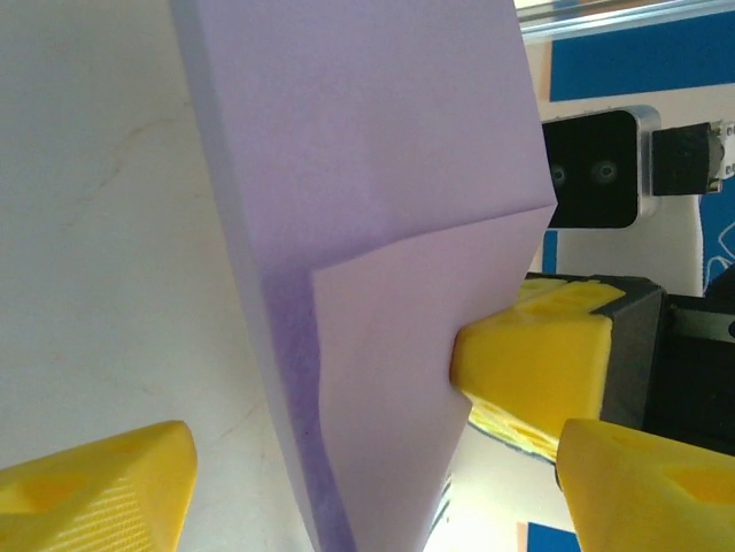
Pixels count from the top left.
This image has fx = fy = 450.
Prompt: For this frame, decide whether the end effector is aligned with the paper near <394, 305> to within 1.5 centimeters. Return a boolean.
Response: false

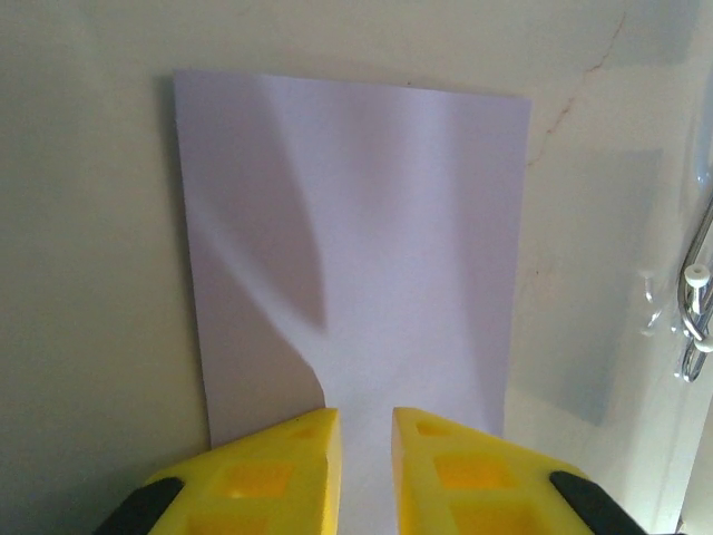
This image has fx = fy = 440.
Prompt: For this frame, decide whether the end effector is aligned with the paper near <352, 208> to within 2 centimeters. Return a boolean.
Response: false

